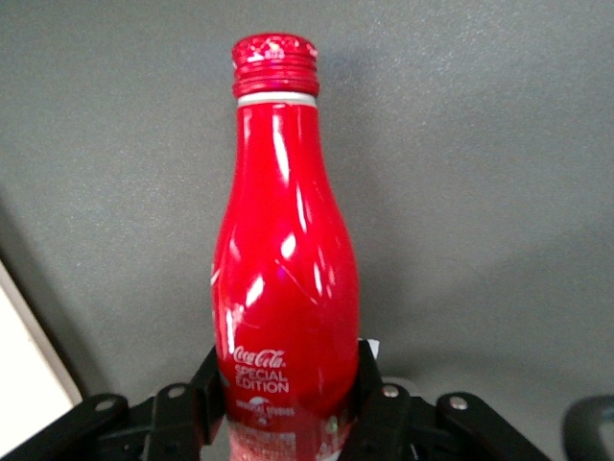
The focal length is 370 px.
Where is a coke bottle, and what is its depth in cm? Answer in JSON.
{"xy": [284, 278], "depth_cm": 10.3}
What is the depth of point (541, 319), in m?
0.150
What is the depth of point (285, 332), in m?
0.105
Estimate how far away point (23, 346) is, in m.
0.171
